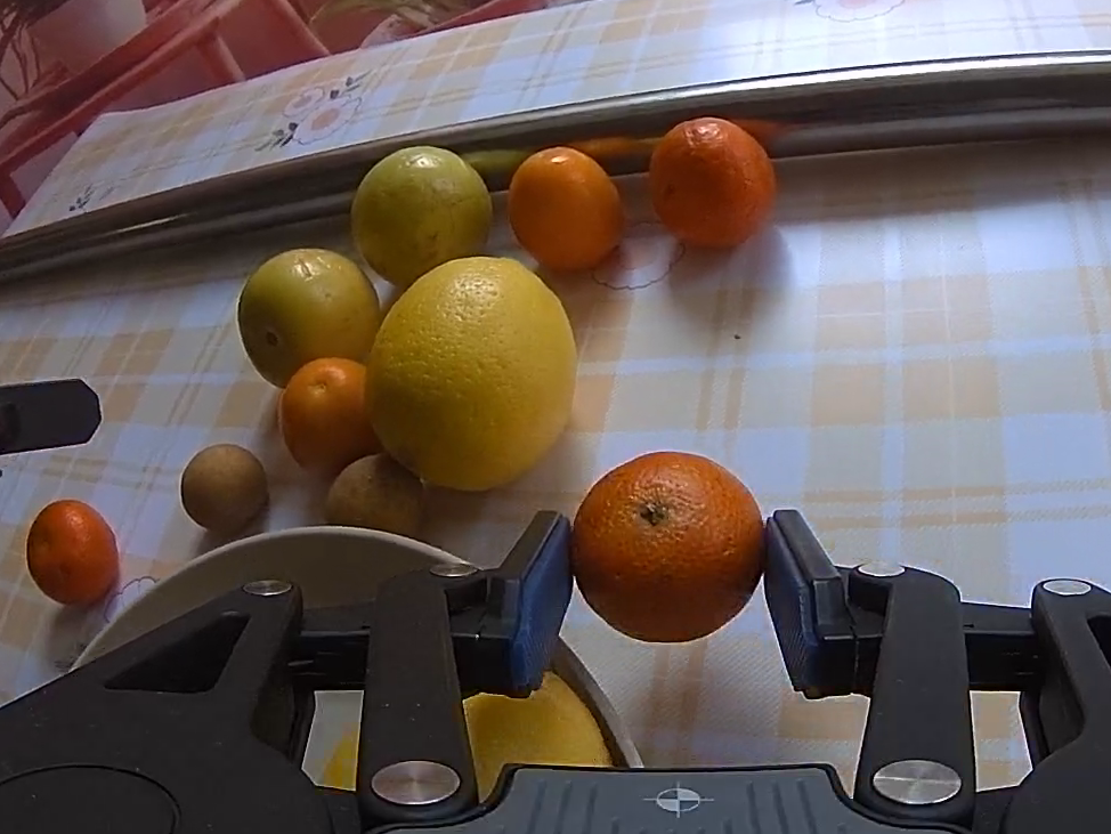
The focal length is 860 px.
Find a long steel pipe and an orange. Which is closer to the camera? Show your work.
Long steel pipe: pixel (937, 84), depth ≈ 25.3 cm
Orange: pixel (668, 547), depth ≈ 12.4 cm
Compare the depths: 12.4 < 25.3
Closer: orange
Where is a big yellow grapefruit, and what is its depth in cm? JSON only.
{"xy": [475, 370], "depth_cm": 20.0}
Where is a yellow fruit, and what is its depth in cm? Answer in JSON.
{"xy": [537, 729], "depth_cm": 14.1}
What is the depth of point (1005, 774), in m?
0.15
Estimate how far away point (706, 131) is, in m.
0.25
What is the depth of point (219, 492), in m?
0.23
